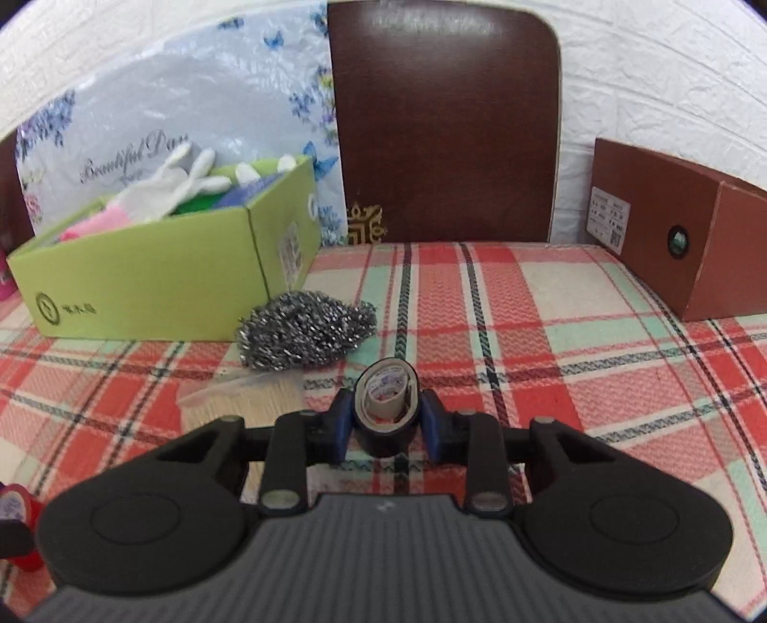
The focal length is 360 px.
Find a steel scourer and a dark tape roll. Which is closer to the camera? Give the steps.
Steel scourer: at (304, 335), depth ≈ 18.0 cm
Dark tape roll: at (386, 414), depth ≈ 12.8 cm
Comparison: 12.8 < 18.0
Closer: dark tape roll
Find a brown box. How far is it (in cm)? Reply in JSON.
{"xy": [680, 239], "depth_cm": 19.2}
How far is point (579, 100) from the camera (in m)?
0.28
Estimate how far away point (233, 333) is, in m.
0.21
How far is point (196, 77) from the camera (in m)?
0.25
